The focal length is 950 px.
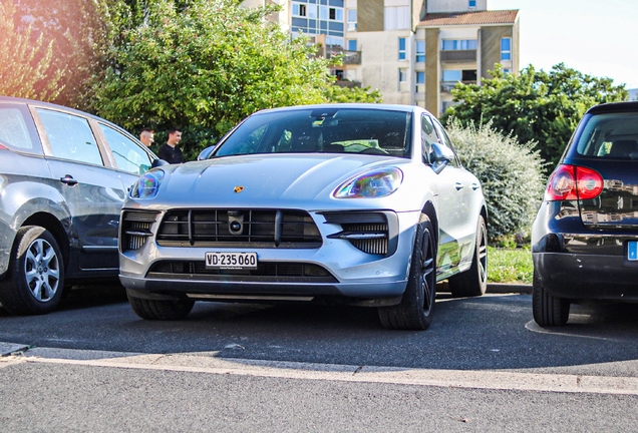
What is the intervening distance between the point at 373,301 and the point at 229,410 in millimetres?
2136

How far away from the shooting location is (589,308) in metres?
7.91

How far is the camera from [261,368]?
5023mm

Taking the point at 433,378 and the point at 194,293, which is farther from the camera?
the point at 194,293

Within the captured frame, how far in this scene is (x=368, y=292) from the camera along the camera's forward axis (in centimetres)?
593

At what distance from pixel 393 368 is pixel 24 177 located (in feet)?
12.0

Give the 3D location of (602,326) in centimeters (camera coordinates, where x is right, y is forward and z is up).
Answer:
(203, 679, -79)

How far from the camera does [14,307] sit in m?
7.18

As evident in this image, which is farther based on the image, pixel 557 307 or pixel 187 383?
pixel 557 307

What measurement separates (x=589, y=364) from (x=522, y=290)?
4.57m

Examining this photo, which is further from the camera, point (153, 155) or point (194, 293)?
point (153, 155)

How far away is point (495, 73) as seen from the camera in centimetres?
5281

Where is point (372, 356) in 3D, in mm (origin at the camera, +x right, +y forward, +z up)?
(309, 5453, -807)

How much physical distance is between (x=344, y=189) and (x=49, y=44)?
19.5 metres

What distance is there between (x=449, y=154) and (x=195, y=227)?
223 centimetres

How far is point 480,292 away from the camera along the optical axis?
30.4 ft

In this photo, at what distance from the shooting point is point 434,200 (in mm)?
6883

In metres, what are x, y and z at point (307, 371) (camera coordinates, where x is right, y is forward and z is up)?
(-0.06, 4.95, -0.81)

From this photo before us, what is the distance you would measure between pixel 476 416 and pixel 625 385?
1.06m

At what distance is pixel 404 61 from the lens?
7638cm

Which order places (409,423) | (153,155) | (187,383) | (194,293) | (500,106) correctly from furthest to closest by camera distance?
1. (500,106)
2. (153,155)
3. (194,293)
4. (187,383)
5. (409,423)

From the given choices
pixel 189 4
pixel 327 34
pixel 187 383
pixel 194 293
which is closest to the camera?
pixel 187 383

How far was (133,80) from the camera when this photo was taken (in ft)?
73.4
